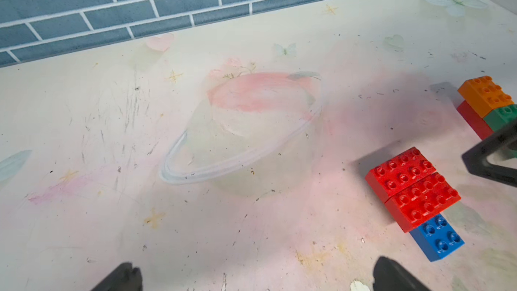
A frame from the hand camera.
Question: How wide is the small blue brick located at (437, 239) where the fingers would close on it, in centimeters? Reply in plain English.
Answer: Approximately 3.5 centimeters.

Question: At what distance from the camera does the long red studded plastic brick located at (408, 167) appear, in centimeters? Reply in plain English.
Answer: Close to 26.6 centimeters.

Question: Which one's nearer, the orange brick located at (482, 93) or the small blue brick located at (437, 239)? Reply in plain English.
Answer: The small blue brick sits closer.

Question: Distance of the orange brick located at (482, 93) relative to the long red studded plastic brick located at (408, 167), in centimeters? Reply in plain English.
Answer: Around 15.3 centimeters, point to point.

